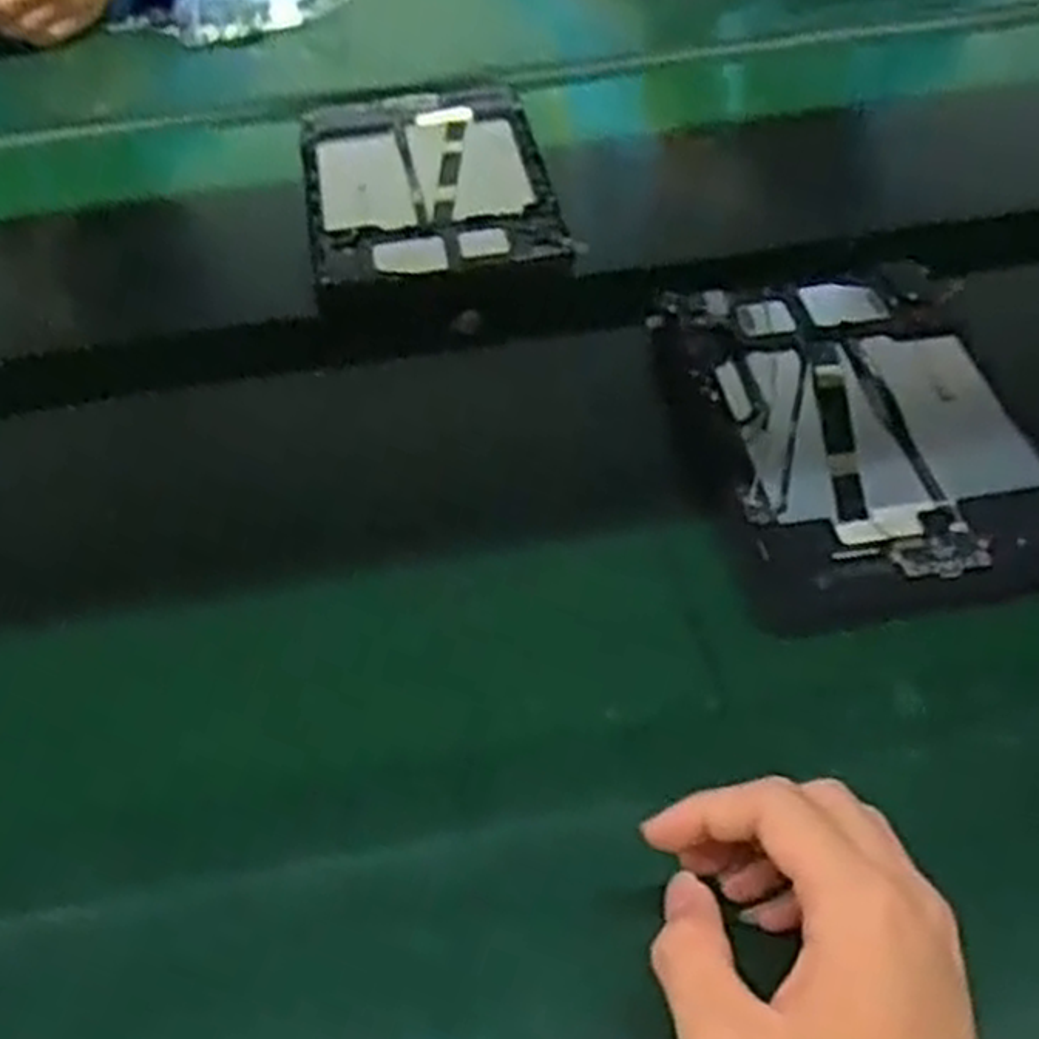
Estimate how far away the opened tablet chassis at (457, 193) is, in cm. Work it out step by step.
Edge pixels: (306, 208), (548, 174)
Real span ≈ 15.8 cm
Apparent span = √((548 − 306)² + (208 − 174)²) = 244 px
Focal length ≈ 1200 px
Distance from the camera = focal length × real span / apparent span = 1200 × 15.8 / 244 = 77.7 cm
